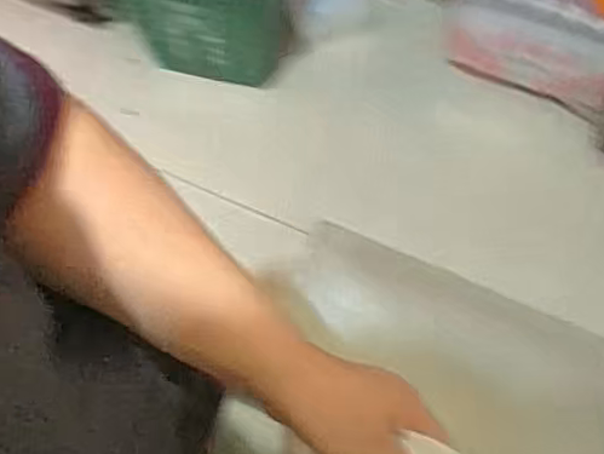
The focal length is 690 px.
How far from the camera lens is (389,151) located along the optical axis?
1530 mm

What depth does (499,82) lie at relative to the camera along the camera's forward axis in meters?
1.380

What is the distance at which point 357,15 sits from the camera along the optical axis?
1444 millimetres

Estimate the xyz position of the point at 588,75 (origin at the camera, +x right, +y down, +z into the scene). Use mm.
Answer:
(523, -275, 1227)

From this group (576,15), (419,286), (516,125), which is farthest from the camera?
(516,125)

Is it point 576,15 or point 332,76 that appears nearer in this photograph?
point 576,15

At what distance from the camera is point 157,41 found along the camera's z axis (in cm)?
138.0

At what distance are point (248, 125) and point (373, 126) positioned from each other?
28.3 cm

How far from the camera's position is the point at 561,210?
1.432 metres

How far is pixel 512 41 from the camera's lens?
1.272m

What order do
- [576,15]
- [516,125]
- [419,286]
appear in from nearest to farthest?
[419,286] < [576,15] < [516,125]

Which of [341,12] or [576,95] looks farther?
[341,12]

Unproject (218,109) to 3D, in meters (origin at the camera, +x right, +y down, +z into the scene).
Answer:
(-0.183, -0.261, 1.548)

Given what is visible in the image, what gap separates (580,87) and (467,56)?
0.231 meters

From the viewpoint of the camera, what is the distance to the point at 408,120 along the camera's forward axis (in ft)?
4.880

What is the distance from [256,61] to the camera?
1.384 meters

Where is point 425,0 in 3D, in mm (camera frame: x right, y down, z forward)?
(252, -458, 1389)

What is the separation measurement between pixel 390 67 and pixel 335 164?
0.253 meters

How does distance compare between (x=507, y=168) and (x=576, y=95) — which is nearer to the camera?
(x=576, y=95)

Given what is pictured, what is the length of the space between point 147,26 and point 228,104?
27.2 centimetres

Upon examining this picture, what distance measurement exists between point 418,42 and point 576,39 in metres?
0.330

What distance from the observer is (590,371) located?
1.722 ft

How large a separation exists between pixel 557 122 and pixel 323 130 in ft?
1.644
